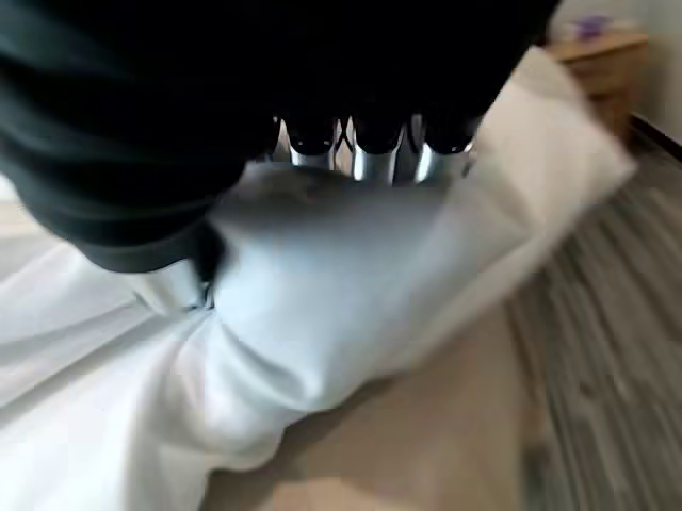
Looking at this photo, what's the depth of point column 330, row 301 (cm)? 10.8 centimeters.
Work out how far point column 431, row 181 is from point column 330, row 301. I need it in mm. 50 millimeters.
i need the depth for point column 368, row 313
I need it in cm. 10.7 centimeters.
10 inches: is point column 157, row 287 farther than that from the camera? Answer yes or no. No.
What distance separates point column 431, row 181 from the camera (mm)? 108 millimeters.
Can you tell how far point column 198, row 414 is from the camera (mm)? 131 millimeters.
